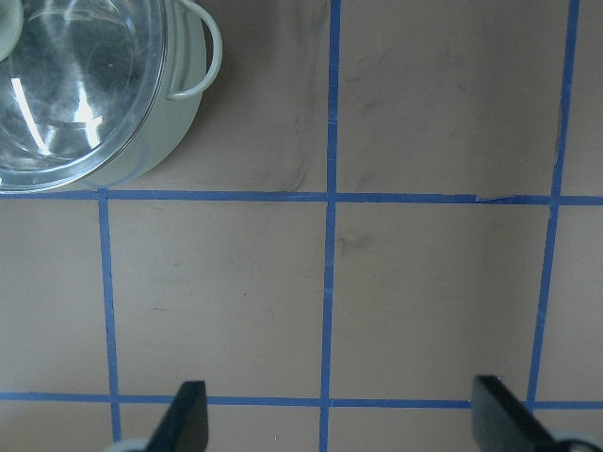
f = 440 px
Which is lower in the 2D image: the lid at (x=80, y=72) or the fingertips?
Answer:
The fingertips.
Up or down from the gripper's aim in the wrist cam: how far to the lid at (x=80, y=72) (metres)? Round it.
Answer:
up: 0.17
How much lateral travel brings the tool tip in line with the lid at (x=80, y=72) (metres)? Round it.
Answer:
left: 0.21
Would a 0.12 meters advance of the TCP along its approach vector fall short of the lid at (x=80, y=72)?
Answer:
Yes.
